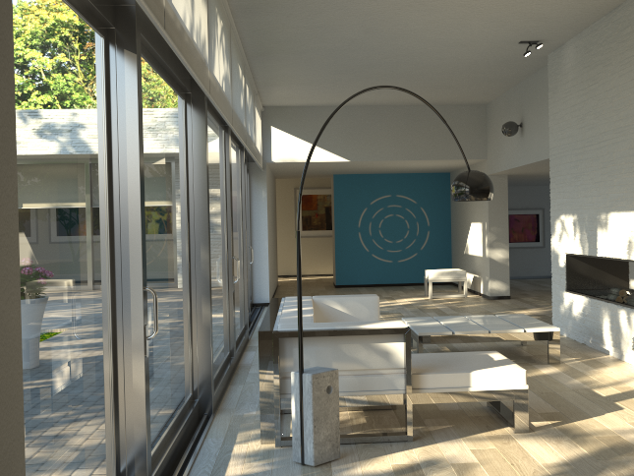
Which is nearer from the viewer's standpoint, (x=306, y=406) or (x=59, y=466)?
(x=59, y=466)

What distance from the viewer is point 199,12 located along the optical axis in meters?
5.25

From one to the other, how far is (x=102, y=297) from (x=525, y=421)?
259 centimetres

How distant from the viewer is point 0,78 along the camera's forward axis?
1.84m

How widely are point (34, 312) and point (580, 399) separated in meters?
4.16

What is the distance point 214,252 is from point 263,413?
6.17 ft

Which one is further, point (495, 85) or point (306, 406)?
point (495, 85)

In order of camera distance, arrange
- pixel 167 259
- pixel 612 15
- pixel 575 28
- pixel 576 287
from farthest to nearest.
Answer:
pixel 576 287 → pixel 575 28 → pixel 612 15 → pixel 167 259

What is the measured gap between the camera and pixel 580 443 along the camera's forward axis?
472 cm

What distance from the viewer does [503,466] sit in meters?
4.32

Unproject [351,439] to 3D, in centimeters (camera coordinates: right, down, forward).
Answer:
(19, 113, 488)

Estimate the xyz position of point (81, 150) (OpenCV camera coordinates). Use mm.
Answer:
(-895, -331, 3391)

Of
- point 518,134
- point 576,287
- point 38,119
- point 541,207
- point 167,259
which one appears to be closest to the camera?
point 38,119

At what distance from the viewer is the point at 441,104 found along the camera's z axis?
43.9 feet

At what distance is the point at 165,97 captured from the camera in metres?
4.93

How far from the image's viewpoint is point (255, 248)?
13419 mm

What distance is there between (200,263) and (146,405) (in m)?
1.93

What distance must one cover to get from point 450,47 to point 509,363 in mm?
4701

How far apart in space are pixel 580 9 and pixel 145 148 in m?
4.67

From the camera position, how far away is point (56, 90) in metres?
3.07

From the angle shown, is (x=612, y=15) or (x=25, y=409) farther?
(x=612, y=15)

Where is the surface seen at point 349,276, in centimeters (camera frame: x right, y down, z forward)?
(63, 75, 1689)

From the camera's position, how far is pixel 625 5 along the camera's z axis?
715 cm
